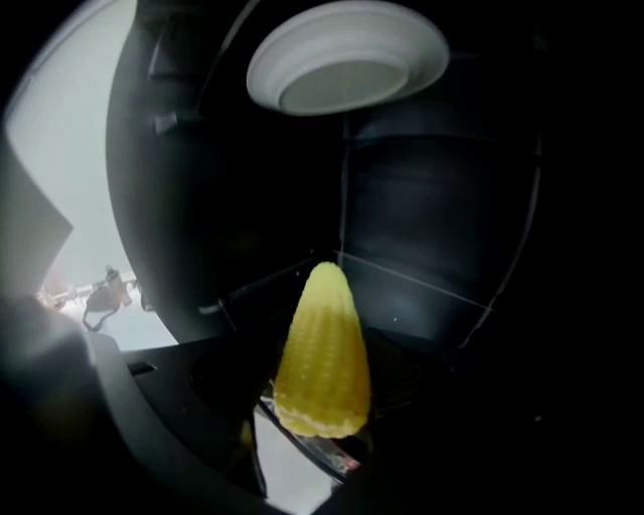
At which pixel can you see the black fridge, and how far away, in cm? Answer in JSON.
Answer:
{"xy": [432, 263], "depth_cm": 19.9}

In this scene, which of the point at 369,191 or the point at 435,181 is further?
the point at 369,191

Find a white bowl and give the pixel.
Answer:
[346,56]

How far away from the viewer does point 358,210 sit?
0.839ft

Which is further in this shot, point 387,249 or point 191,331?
point 387,249

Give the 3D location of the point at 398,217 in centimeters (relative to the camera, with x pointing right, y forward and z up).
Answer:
(11.7, 21.5, 5.7)

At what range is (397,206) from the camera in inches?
8.29

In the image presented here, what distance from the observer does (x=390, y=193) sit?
0.691ft

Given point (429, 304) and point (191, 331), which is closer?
point (191, 331)

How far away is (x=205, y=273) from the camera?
0.148 metres

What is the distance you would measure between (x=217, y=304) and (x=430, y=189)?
31.9 centimetres

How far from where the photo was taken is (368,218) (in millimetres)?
248

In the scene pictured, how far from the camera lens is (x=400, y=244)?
0.226 metres

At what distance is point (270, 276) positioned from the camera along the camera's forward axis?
0.718ft

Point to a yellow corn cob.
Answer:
(323, 352)

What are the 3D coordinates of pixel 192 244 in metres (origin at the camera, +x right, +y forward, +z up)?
(-0.134, 0.130, 0.011)

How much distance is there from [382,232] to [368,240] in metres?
0.030

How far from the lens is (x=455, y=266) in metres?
0.177

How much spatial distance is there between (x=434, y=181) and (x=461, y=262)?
11.7cm
